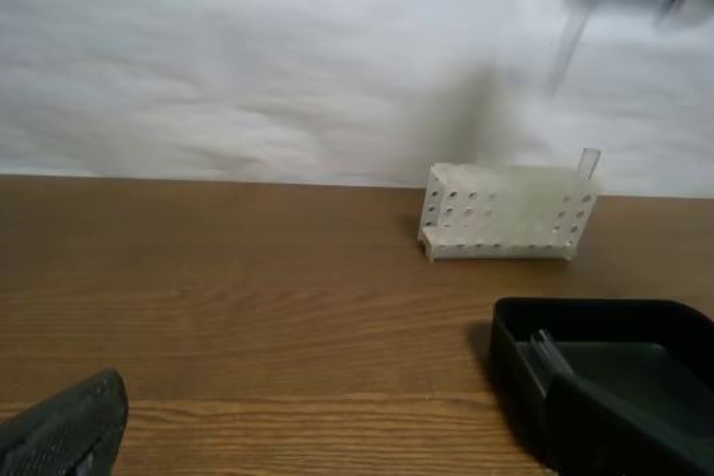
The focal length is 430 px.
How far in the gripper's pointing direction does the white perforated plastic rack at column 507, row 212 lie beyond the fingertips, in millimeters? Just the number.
362
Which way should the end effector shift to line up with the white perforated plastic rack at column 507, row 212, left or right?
right
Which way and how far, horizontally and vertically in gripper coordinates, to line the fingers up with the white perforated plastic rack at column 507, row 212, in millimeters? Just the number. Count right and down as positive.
[178, 104]
